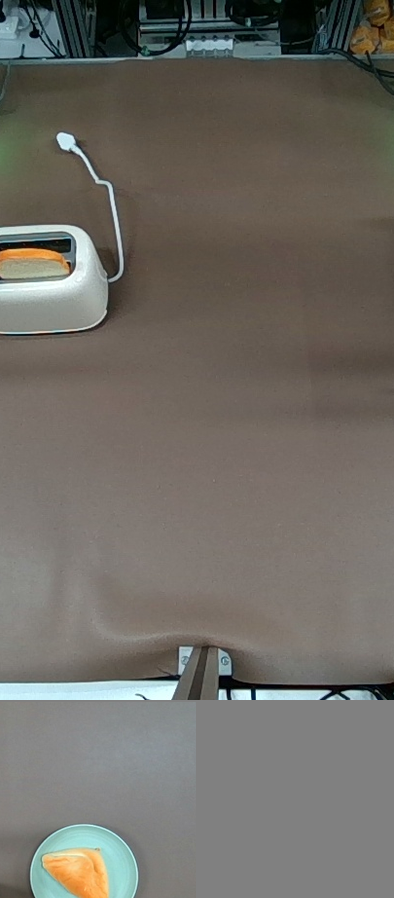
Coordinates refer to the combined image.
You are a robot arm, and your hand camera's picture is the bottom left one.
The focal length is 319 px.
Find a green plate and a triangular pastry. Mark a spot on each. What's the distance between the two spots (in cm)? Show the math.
Green plate: pixel (123, 892), depth ≈ 60.1 cm
Triangular pastry: pixel (78, 875), depth ≈ 56.7 cm
Offset in the image plane ≈ 9.3 cm
Depth offset = 60.1 - 56.7 = 3.4 cm
Straight-line distance = √(offset in the image plane² + depth offset²) = √(9.3² + 3.4²) = 9.9 cm
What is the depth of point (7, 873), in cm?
62.5
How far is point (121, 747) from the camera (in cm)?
56.9
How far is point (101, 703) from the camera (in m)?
0.559
